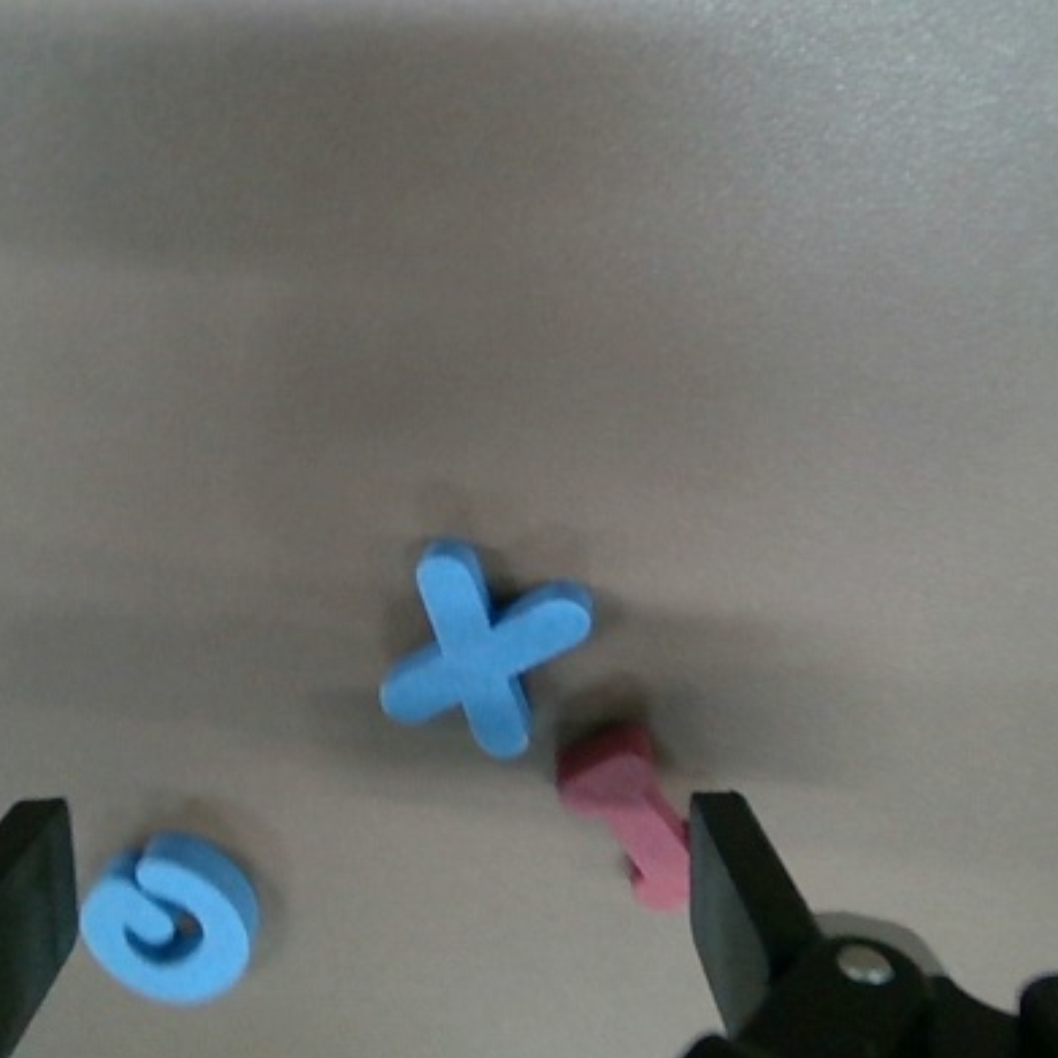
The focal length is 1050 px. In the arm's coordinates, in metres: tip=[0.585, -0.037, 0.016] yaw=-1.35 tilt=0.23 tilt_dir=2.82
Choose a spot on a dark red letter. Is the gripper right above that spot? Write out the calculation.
Dark red letter: at (634, 805)
Going straight down, the gripper lands at: (403, 732)
Gap right in the image ≈ 0.039 m
Gap up in the image ≈ -0.007 m
Image right, in the arm's axes = (cos(yaw), sin(yaw)) = (cos(-1.35), sin(-1.35)) = (0.219, -0.976)
Image up, in the arm's axes = (-sin(yaw), cos(yaw)) = (0.976, 0.219)
Move = gap right * image right + gap up * image up = 0.039 * (0.219, -0.976) + (-0.007) * (0.976, 0.219) = (0.002, -0.040) m
Goal = tip + move = (0.585, -0.037) + (0.002, -0.040) = (0.587, -0.077) m
Distance to move = sqrt(0.002^2 + (-0.040)^2) = 0.040 m
Lined up (within 0.02 m)? 0.040 >= 0.02, so no
